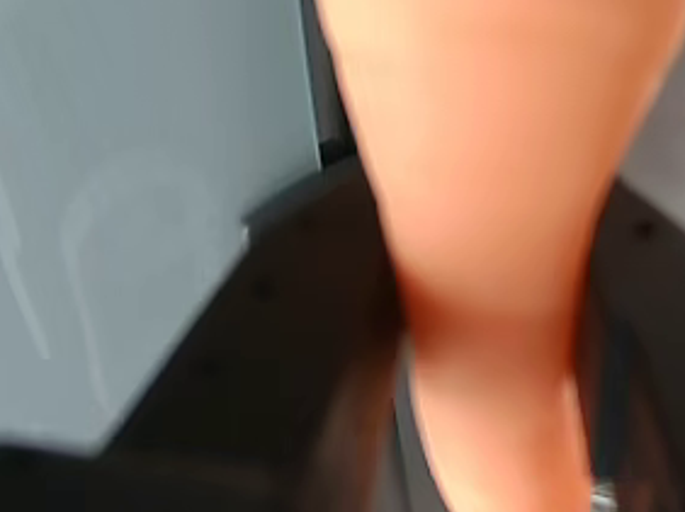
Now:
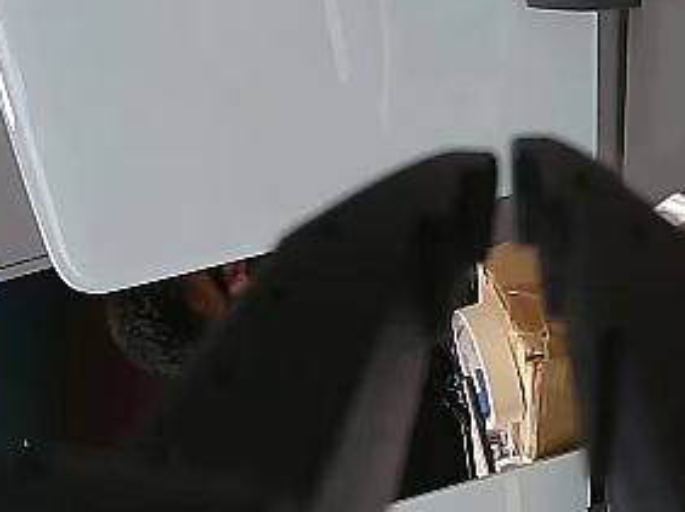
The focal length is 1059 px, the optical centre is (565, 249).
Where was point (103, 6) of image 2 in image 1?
out of view
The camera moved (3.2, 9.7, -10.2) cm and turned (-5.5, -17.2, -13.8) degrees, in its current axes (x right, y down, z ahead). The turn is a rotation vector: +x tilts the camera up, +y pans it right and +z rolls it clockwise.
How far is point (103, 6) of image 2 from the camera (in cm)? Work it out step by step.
In image 1: out of view, so can't triangulate
Estimated depth ≈ 50.9 cm
